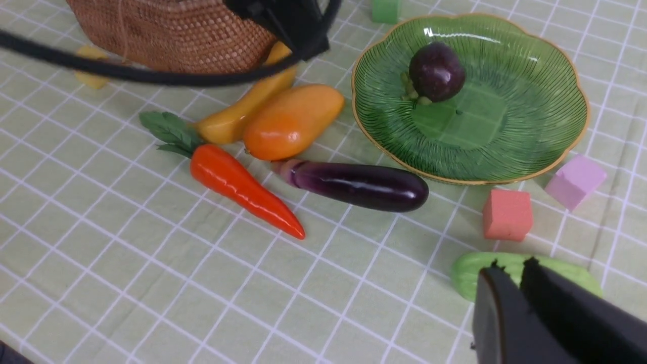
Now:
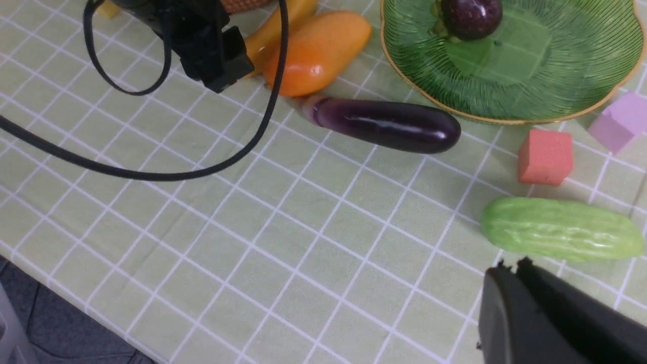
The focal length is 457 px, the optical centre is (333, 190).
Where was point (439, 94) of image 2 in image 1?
[408, 158]
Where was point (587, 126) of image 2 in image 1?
[544, 186]
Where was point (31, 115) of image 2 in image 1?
[13, 180]
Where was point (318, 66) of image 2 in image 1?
[295, 133]
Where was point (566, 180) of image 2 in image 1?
[528, 235]
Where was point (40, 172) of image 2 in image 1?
[19, 236]
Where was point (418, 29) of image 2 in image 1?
[387, 100]
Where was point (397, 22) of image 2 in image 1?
[367, 94]
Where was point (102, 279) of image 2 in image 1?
[78, 343]
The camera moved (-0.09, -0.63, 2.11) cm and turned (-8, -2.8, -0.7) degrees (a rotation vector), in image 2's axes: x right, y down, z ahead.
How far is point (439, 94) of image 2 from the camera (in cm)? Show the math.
Same point in image 1: (408, 158)
Lens distortion: small
With the camera's turn undone = (408, 158) rotated by (8, 2.8, 0.7) degrees = (434, 93)
Parallax in x = 434 - 439 = -5 px, too small to triangulate
Depth ≈ 46.2 cm
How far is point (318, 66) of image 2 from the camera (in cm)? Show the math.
Same point in image 1: (295, 133)
Lens distortion: small
With the camera's turn undone = (295, 133) rotated by (8, 2.8, 0.7) degrees = (318, 67)
Parallax in y = 67 - 66 = 1 px, too small to triangulate
Depth ≈ 44.4 cm
